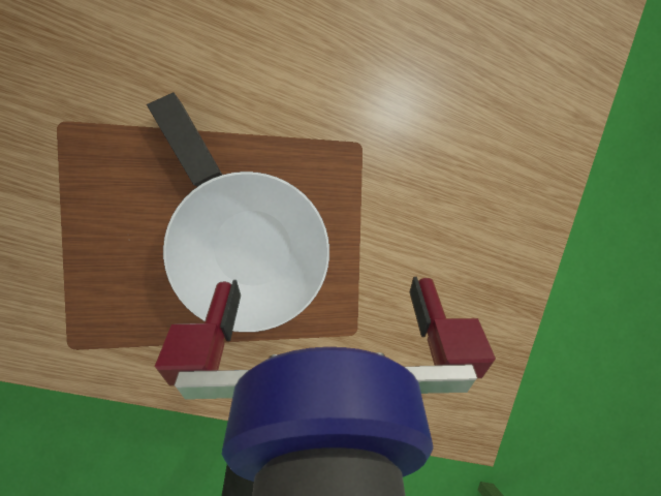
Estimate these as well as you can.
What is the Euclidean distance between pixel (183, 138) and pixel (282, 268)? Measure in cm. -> 20 cm
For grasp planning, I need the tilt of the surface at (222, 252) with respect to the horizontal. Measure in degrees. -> 0 degrees
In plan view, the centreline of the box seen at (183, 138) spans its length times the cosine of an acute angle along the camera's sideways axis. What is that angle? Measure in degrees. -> 62 degrees
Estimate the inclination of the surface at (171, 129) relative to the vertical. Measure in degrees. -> 90 degrees
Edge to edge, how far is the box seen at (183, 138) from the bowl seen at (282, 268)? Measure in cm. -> 2 cm
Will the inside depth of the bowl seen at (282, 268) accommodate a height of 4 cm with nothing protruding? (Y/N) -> Y
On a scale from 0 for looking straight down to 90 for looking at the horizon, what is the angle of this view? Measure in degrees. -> 12 degrees
